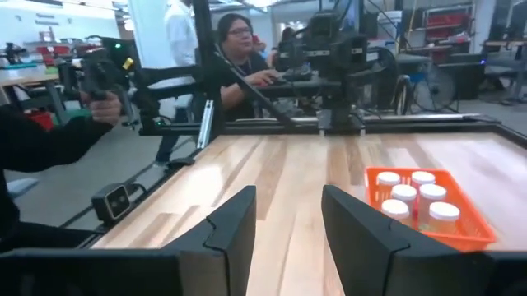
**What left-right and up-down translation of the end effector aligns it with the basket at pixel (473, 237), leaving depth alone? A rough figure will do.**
Right by 0.19m, down by 0.11m.

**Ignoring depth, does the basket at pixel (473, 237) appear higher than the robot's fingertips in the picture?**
No.

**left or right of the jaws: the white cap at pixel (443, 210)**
Right.

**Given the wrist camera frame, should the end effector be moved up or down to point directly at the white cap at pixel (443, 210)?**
Down.

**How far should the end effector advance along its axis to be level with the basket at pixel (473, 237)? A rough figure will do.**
0.11m.

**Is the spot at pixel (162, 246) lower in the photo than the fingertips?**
Yes.

